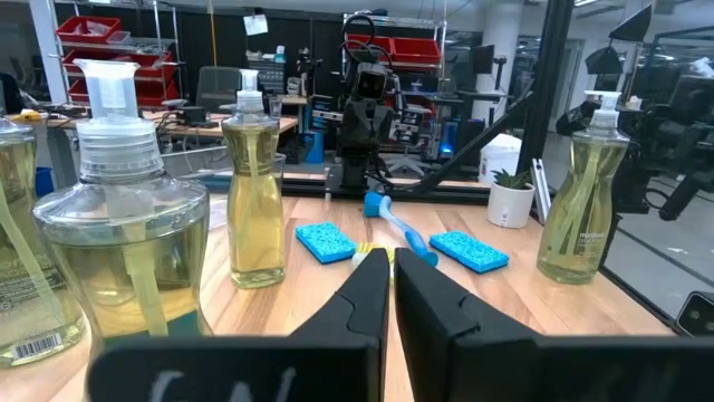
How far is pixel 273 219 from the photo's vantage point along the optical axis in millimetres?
419

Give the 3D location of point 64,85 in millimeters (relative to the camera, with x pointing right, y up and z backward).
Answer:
(-3734, 1499, -4508)

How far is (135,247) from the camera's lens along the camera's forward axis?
0.163 metres

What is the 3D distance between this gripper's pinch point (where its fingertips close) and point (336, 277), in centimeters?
36.8

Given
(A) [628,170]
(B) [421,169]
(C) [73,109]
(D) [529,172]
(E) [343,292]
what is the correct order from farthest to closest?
(B) [421,169] > (C) [73,109] > (D) [529,172] > (A) [628,170] > (E) [343,292]

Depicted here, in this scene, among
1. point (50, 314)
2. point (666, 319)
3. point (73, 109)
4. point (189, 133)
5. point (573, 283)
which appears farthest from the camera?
point (73, 109)

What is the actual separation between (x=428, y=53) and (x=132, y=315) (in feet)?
15.479

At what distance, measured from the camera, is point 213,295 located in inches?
16.38

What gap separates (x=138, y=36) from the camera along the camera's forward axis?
173.94 inches

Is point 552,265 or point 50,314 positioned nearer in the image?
point 50,314

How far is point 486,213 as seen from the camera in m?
0.698

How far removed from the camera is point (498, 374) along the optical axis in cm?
4.5

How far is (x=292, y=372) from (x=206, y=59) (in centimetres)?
529.4

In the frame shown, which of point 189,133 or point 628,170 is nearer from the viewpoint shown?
point 628,170

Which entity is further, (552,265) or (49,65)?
(49,65)

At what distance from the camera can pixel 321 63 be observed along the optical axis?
14.665 ft

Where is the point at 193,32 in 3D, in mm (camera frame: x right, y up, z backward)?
(-2097, 2157, -4512)

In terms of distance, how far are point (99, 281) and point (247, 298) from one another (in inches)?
10.46

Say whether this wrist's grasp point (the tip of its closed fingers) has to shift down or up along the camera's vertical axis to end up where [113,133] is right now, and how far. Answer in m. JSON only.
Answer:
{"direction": "up", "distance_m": 0.048}

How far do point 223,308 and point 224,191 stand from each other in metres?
0.420

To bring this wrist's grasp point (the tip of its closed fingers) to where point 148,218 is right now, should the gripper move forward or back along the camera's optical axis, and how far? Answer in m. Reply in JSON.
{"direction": "forward", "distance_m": 0.052}

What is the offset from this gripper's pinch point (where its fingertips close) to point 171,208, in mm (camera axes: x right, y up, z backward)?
(-98, 17, -59)

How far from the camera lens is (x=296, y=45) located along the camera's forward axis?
4.570 meters

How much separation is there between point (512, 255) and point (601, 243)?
0.122 metres

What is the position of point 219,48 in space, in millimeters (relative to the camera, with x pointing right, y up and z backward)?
(-1800, 1990, -4590)

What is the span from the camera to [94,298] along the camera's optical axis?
16.3 centimetres

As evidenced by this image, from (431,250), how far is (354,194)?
25.3 cm
